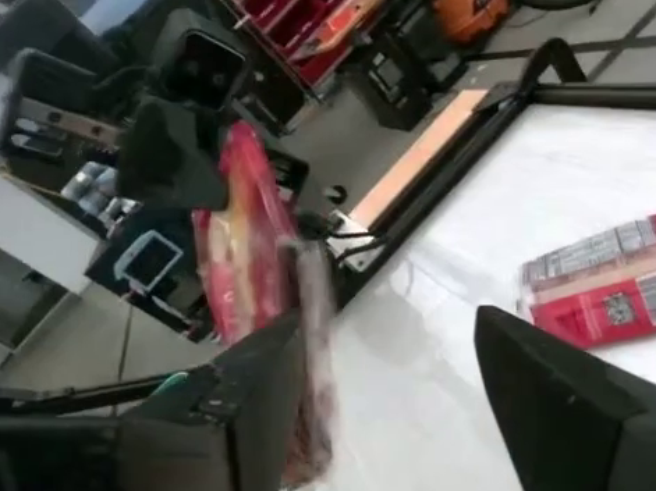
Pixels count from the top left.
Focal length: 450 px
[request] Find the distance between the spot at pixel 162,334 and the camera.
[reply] 315.9 cm
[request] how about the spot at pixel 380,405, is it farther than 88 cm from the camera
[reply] no
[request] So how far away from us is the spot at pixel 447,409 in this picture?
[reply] 39.2 cm
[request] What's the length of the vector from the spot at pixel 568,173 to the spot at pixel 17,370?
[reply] 554.2 cm
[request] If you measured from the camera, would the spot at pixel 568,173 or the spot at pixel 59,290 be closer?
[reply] the spot at pixel 568,173
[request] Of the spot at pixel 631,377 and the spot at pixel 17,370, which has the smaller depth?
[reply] the spot at pixel 631,377
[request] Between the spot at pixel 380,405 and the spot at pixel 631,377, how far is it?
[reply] 40.9 cm
